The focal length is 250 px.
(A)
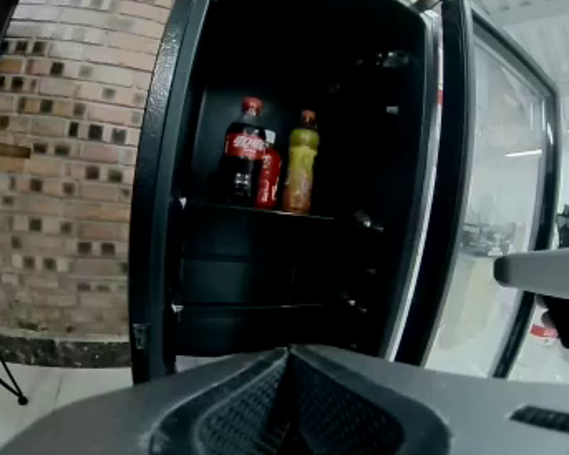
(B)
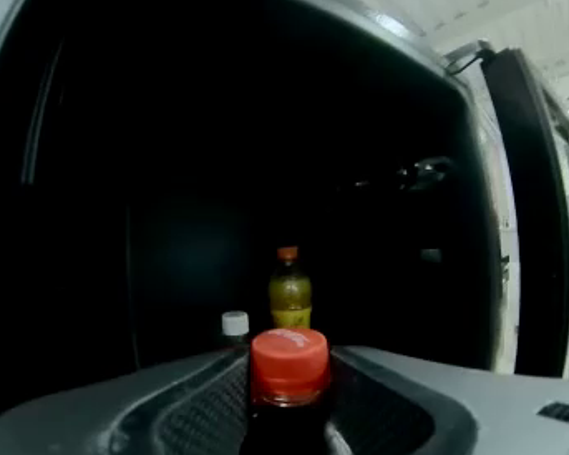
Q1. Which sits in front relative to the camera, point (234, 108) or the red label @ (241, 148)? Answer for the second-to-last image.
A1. It's the red label @ (241, 148).

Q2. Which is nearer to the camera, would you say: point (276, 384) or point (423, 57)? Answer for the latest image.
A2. The nearer one is point (276, 384).

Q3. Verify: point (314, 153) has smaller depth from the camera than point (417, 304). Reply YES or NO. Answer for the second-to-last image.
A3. NO

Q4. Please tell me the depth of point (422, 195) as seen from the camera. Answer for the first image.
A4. I'd estimate 343 mm.

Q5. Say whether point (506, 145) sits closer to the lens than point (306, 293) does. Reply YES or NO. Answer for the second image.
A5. YES

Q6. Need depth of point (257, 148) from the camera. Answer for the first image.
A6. Maybe 351 mm.

